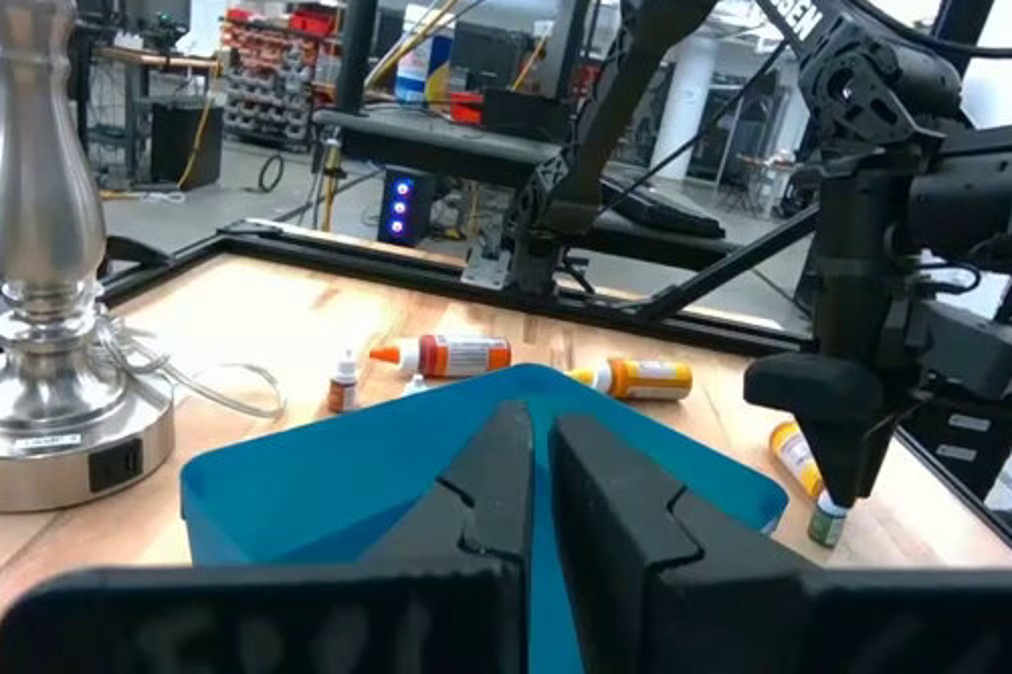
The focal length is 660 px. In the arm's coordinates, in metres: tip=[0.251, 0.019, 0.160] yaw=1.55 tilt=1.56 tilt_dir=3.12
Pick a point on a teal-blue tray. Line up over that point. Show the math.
Teal-blue tray: pixel (344, 481)
Spot straight below the gripper: below the picture
Error right in the picture ≈ -0.060 m
Error up in the picture ≈ 0.203 m
Picture right, in the arm's axes = (cos(yaw), sin(yaw)) = (cos(1.55), sin(1.55)) = (0.021, 1.000)
Picture up, in the arm's axes = (-sin(yaw), cos(yaw)) = (-1.000, 0.021)
Move = error right × picture right + error up × picture up = -0.060 × (0.021, 1.000) + 0.203 × (-1.000, 0.021) = (-0.204, -0.056) m
Target = tip + move = (0.251, 0.019) + (-0.204, -0.056) = (0.047, -0.037) m
Distance to move = √((-0.204)² + (-0.056)²) = 0.212 m
Lined up before moving (within 0.02 m)? 0.212 ≥ 0.02, so no
